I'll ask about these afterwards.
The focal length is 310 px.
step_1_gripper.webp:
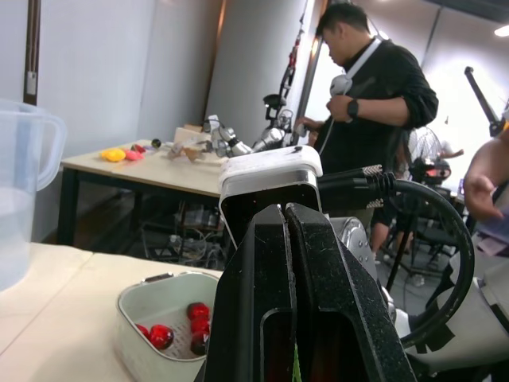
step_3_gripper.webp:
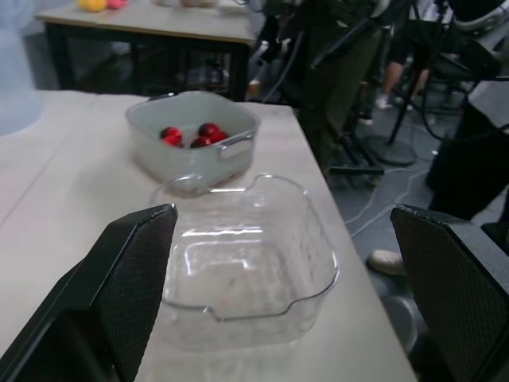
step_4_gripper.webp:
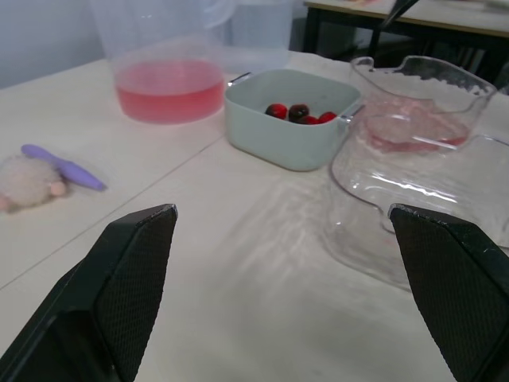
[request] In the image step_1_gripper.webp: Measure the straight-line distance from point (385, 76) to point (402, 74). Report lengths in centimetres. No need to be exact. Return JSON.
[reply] {"value_cm": 5}
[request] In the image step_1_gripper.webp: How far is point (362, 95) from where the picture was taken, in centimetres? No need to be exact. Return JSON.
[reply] {"value_cm": 103}
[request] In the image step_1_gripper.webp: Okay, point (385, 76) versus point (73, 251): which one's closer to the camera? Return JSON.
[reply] {"value": "point (73, 251)"}
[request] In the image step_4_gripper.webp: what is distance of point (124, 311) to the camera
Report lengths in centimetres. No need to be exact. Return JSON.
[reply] {"value_cm": 6}
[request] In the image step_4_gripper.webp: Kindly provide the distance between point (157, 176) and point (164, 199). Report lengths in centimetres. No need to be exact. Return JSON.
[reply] {"value_cm": 4}
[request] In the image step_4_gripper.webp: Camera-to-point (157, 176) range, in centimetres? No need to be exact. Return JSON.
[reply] {"value_cm": 35}
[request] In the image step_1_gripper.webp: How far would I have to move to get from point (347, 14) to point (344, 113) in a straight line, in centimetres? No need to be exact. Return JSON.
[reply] {"value_cm": 37}
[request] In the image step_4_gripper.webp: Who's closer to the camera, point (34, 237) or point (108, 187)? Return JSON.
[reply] {"value": "point (34, 237)"}
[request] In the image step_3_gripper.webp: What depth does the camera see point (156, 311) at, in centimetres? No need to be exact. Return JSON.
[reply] {"value_cm": 8}
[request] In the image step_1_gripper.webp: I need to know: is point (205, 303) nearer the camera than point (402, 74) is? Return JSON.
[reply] {"value": true}
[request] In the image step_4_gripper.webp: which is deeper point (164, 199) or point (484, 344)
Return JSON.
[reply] {"value": "point (164, 199)"}
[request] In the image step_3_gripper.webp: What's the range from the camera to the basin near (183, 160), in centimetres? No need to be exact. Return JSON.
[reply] {"value_cm": 37}
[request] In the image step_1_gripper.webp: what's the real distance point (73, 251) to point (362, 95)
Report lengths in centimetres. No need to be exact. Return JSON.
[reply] {"value_cm": 94}
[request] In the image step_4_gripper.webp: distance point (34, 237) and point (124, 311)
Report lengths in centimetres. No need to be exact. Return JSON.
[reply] {"value_cm": 27}
